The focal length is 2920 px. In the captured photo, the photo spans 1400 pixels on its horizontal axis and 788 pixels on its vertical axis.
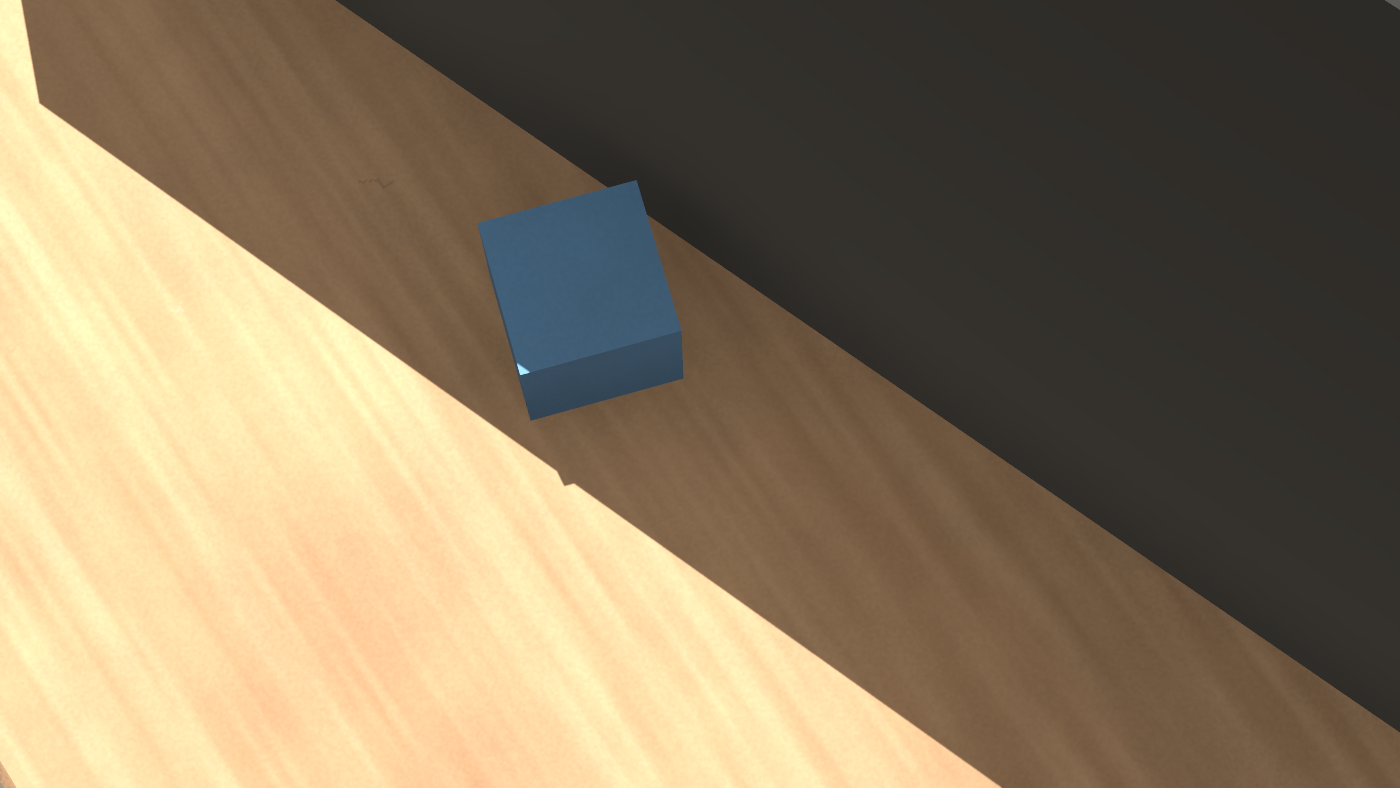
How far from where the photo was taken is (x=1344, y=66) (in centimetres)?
30.5

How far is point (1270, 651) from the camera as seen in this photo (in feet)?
1.62

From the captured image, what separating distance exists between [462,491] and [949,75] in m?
0.16

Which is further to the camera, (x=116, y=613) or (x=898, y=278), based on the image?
(x=116, y=613)

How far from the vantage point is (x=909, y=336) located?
47.8cm

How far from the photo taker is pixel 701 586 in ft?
1.63

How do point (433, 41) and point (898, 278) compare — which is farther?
point (433, 41)

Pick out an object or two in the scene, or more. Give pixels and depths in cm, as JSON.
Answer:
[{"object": "cube", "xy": [583, 299], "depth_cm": 48.2}]

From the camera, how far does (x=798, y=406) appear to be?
50.5 cm

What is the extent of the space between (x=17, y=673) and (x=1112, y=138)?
0.23 meters

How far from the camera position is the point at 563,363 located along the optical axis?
0.48 m

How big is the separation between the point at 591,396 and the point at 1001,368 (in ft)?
0.26

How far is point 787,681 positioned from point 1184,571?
69 mm

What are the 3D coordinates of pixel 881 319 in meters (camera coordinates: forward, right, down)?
(0.480, 0.030, -0.012)

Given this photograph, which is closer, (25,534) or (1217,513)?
(1217,513)

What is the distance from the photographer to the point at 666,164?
1.586 ft

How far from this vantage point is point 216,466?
0.50m

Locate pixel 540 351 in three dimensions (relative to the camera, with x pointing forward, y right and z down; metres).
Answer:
(0.480, -0.026, -0.007)
